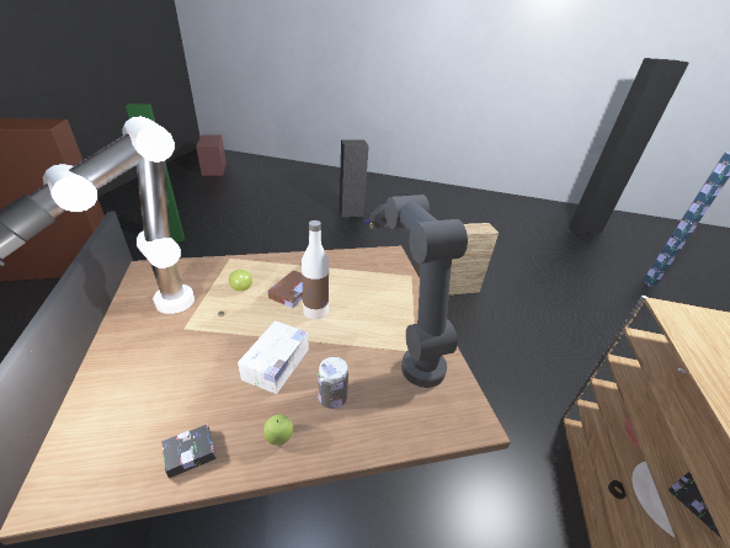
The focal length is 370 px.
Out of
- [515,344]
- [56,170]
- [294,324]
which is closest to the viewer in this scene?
[56,170]

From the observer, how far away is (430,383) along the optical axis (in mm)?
916

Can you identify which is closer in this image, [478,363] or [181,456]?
[181,456]

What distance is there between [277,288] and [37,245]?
1896 millimetres

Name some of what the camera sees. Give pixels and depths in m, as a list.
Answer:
- jar (332,382): 0.804 m
- bottle (315,275): 1.009 m
- box (273,357): 0.889 m

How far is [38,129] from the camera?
1.827 meters

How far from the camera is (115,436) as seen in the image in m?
0.773

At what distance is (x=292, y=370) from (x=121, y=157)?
2.062 feet

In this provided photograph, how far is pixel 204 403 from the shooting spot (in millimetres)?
851

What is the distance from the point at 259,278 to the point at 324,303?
0.295 m

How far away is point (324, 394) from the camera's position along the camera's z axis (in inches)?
32.77

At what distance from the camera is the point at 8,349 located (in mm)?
1819

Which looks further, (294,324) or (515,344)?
(515,344)

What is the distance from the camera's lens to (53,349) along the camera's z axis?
31.99 inches

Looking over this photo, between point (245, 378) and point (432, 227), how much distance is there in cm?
56.9

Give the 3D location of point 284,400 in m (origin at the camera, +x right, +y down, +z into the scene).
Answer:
(-0.188, 0.299, 0.871)

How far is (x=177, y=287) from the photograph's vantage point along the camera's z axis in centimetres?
107.1

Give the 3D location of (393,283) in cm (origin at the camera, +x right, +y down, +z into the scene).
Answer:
(9.8, 3.4, 127.5)
